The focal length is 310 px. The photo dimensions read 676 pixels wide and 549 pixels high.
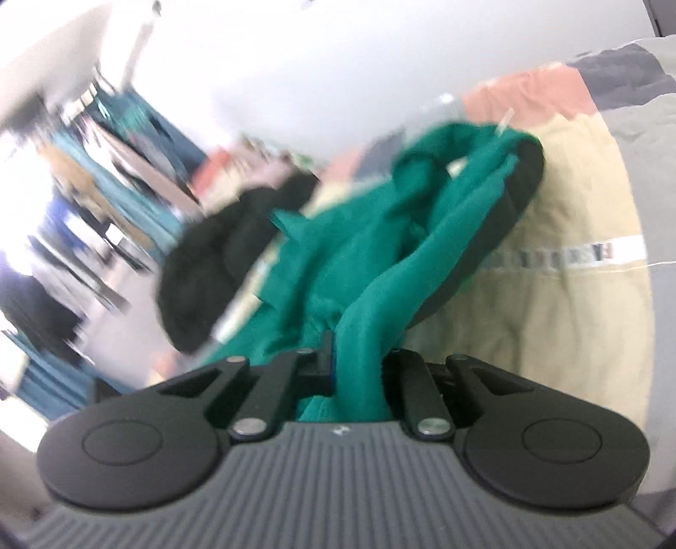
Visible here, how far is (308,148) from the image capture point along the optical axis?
1.872 meters

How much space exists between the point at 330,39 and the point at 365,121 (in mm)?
510

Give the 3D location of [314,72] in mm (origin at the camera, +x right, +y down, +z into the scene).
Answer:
(-145, -975, 1413)

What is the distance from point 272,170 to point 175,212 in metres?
0.646

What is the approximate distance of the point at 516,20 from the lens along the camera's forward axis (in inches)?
34.37

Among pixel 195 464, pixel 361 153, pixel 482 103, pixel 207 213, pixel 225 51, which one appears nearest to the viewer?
pixel 195 464

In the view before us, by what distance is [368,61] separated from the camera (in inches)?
50.86

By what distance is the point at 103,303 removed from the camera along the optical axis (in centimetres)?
144.4

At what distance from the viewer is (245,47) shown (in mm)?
1344

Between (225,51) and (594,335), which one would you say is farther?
(225,51)

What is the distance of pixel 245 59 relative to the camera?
1.410 meters

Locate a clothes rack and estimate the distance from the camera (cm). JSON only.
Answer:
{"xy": [97, 169], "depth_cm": 124.9}

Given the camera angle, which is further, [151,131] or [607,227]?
[151,131]

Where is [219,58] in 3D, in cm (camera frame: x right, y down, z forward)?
(-70.5, -115.8, 142.5)

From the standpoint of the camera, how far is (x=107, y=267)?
142.3 centimetres

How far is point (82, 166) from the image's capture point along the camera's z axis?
46.04 inches

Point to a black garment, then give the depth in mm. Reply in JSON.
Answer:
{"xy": [211, 262], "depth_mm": 821}

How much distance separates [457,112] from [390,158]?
0.565ft

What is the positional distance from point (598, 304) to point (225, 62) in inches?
76.06
